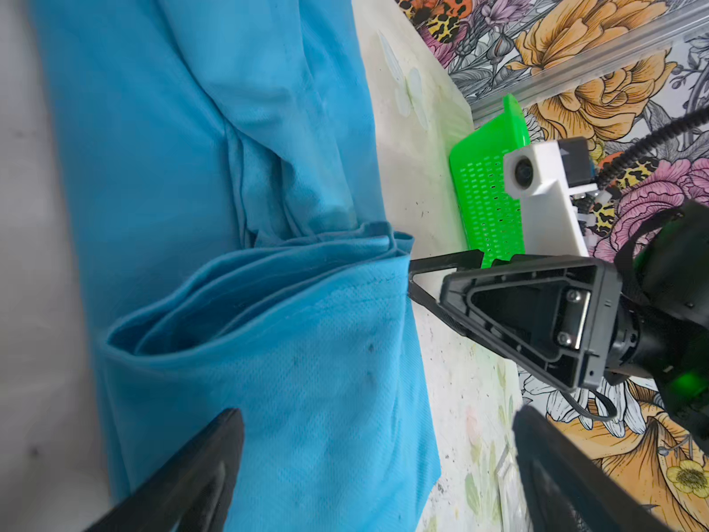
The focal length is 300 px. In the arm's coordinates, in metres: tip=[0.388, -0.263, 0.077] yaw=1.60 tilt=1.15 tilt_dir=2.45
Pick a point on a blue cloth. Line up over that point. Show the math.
Blue cloth: at (244, 257)
Where the gripper would land: (305, 414)
Offset right in the picture ≈ -0.029 m
Offset up in the picture ≈ 0.052 m
Picture right, in the arm's axes = (cos(yaw), sin(yaw)) = (cos(1.60), sin(1.60)) = (-0.029, 1.000)
Picture up, in the arm's axes = (-sin(yaw), cos(yaw)) = (-1.000, -0.029)
Move = offset right × picture right + offset up × picture up = -0.029 × (-0.029, 1.000) + 0.052 × (-1.000, -0.029) = (-0.051, -0.031) m
Target = tip + move = (0.388, -0.263) + (-0.051, -0.031) = (0.337, -0.294) m
Distance to move = √((-0.051)² + (-0.031)²) = 0.060 m
Lined up already (within 0.02 m)? 0.060 ≥ 0.02, so no
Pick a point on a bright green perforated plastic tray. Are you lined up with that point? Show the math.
Bright green perforated plastic tray: at (489, 209)
Where the gripper would land: (305, 414)
Offset right in the picture ≈ 0.305 m
Offset up in the picture ≈ 0.194 m
Picture right, in the arm's axes = (cos(yaw), sin(yaw)) = (cos(1.60), sin(1.60)) = (-0.029, 1.000)
Picture up, in the arm's axes = (-sin(yaw), cos(yaw)) = (-1.000, -0.029)
Move = offset right × picture right + offset up × picture up = 0.305 × (-0.029, 1.000) + 0.194 × (-1.000, -0.029) = (-0.203, 0.299) m
Target = tip + move = (0.388, -0.263) + (-0.203, 0.299) = (0.185, 0.036) m
Distance to move = √((-0.203)² + 0.299²) = 0.361 m
Lined up (within 0.02 m)? 0.361 ≥ 0.02, so no
